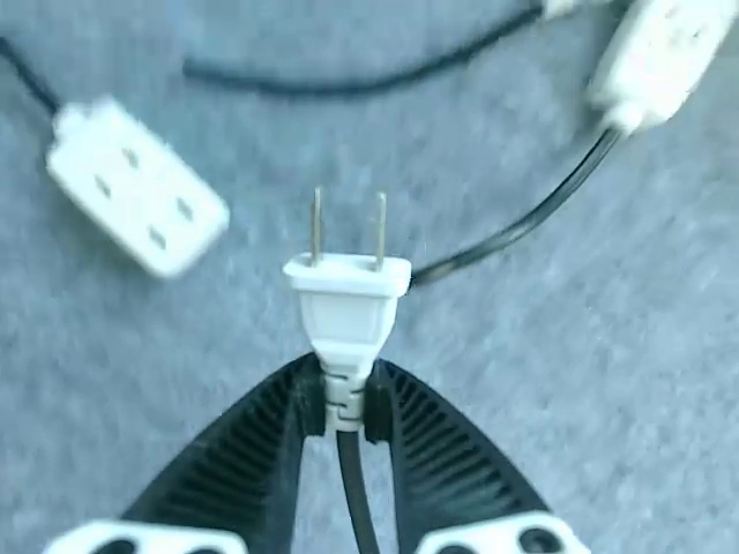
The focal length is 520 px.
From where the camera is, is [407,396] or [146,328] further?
[146,328]

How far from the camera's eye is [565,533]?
77 millimetres

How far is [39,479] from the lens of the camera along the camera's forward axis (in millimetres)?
168

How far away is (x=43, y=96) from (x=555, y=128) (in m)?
0.172

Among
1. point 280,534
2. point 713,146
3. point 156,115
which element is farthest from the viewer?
point 713,146

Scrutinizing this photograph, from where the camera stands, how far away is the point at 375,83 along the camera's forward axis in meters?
0.178

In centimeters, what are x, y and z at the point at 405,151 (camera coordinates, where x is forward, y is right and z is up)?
(18.0, 0.8, 4.4)

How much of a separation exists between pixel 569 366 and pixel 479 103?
99 millimetres

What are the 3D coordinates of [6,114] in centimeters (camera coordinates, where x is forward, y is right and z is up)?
(16.6, -12.0, 5.2)

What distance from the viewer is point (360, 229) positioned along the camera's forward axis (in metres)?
0.179

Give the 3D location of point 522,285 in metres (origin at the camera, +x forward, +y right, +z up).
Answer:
(0.186, 0.050, -0.003)

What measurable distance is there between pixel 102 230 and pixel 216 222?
4.4 cm

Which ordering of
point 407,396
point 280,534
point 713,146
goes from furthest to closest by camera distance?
point 713,146
point 407,396
point 280,534

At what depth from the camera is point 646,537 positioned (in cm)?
19.2

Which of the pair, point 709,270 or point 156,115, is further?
point 709,270

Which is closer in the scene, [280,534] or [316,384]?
[280,534]

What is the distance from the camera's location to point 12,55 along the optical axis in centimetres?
16.5

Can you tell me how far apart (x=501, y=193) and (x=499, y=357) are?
58mm

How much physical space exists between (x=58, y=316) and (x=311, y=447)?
0.305ft

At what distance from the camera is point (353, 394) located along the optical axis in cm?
11.8

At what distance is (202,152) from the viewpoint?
0.568 feet

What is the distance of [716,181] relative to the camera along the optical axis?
0.194 meters

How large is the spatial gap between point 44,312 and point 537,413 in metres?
0.170
